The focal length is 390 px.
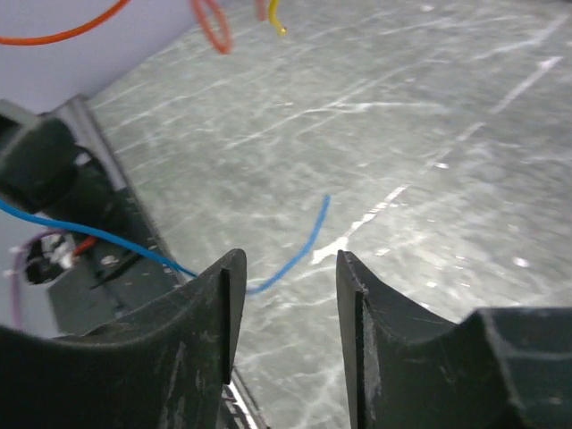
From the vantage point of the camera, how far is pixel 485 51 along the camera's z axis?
1.353 ft

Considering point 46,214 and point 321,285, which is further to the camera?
point 46,214

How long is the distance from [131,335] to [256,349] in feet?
0.87

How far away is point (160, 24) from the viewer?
2.134ft

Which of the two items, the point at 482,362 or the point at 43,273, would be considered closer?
the point at 482,362

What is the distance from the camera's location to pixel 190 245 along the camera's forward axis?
404 mm

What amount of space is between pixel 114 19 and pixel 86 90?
0.13 m

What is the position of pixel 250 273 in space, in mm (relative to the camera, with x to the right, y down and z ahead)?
(-32, 54, 361)

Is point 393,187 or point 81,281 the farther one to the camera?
point 81,281

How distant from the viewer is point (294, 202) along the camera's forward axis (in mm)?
389

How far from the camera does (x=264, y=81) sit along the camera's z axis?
514 mm

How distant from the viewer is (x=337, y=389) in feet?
0.93

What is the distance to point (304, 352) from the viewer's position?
0.30 meters

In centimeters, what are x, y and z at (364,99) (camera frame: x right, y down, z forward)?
(8.9, -13.0, 43.4)

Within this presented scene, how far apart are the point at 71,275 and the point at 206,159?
195 mm

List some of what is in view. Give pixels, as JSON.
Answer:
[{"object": "blue cable", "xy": [304, 250]}]

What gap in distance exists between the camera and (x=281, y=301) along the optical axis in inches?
13.20

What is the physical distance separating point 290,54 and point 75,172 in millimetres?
309
